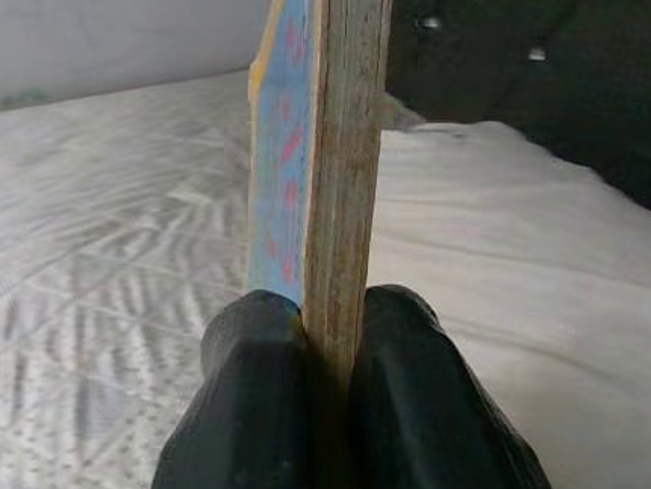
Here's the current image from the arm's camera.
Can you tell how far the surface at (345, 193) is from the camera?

8.3 centimeters

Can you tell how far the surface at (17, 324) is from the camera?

68.6 centimeters

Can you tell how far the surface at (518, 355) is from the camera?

45.3 centimeters

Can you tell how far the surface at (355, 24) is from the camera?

8.3 centimeters

